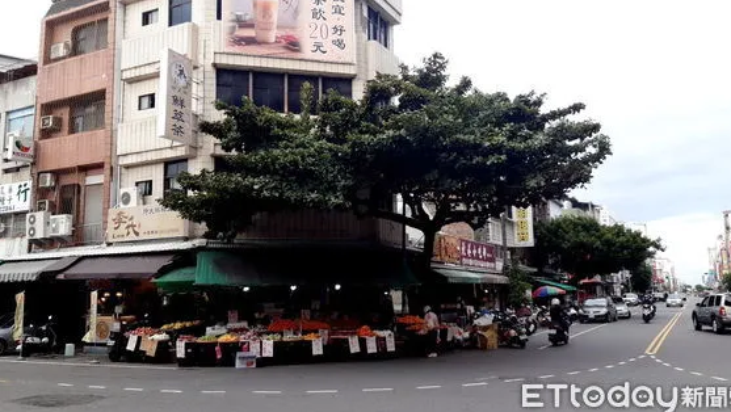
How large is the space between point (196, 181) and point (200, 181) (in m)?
0.12

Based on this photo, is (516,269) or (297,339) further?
(516,269)

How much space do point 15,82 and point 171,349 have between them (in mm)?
15692

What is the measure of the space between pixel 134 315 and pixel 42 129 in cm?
891

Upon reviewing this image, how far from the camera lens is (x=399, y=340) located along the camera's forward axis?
20331mm

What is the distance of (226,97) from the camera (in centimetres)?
2209

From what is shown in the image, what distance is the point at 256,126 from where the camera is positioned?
18.0 metres

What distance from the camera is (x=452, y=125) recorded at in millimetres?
15820

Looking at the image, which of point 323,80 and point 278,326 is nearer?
point 278,326

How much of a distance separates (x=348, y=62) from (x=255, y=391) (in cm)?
1376

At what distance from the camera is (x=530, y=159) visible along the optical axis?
17.0 meters

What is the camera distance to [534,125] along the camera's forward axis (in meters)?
18.3

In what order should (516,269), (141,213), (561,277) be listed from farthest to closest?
1. (561,277)
2. (516,269)
3. (141,213)

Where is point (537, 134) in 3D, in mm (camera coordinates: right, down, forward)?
(4651, -1935, 16907)

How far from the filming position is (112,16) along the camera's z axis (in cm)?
2411

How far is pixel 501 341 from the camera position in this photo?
22214 millimetres

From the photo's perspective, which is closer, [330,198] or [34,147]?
[330,198]

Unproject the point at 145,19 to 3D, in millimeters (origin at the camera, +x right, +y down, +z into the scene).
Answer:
(-8377, -7108, 23765)

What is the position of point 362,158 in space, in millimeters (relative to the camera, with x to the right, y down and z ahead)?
(-69, -1279, 16693)

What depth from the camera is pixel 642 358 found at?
1689cm

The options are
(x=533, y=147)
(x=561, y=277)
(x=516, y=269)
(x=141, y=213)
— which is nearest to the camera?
(x=533, y=147)

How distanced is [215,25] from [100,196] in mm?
7806

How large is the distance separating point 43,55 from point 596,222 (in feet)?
136
